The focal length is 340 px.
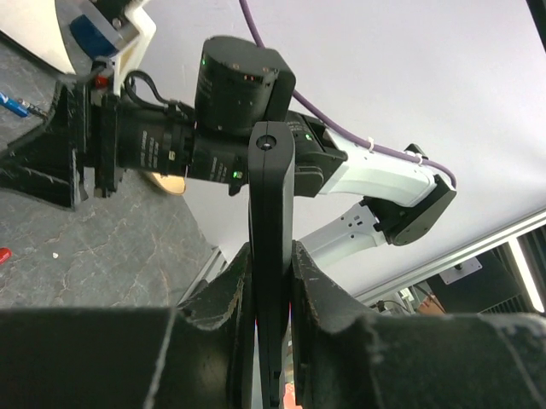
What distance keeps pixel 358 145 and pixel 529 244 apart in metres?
3.626

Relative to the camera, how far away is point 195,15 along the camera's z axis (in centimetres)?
77.5

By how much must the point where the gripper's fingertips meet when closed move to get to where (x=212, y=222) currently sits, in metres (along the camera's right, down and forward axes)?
(-0.163, 0.025, 0.697)

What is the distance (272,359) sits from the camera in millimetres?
135

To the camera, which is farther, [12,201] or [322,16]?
[322,16]

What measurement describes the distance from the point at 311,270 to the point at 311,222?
2.498 feet

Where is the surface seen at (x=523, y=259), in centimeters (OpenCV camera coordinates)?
(233.2, 51.6, 314.8)

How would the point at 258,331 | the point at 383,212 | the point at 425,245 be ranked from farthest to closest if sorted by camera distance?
the point at 425,245 → the point at 383,212 → the point at 258,331

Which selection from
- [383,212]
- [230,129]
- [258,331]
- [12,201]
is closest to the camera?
[258,331]

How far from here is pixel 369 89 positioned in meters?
0.799

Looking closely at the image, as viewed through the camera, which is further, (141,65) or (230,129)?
(141,65)

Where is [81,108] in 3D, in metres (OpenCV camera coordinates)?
(-0.134, -0.066, 0.226)

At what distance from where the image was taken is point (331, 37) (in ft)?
2.561

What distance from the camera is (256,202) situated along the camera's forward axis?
3.62 inches

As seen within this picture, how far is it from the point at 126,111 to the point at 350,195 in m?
0.664

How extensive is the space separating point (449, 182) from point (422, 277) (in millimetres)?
492

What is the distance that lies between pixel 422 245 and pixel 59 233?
794 millimetres

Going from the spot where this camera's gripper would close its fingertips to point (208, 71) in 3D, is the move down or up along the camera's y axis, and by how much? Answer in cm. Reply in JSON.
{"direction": "up", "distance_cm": 11.2}

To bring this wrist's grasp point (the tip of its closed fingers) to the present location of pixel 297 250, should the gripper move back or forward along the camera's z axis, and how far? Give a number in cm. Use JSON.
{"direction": "back", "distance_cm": 2.3}

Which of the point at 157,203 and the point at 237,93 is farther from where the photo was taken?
the point at 157,203

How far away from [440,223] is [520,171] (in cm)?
23.2

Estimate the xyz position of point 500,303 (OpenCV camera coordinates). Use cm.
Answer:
(61.5, 27.3, 91.7)

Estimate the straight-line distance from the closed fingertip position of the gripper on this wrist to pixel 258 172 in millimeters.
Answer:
67

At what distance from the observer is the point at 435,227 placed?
85.1 centimetres

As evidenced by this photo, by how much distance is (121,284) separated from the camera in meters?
0.425

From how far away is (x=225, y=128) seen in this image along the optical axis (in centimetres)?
25.7

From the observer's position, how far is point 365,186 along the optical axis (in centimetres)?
38.8
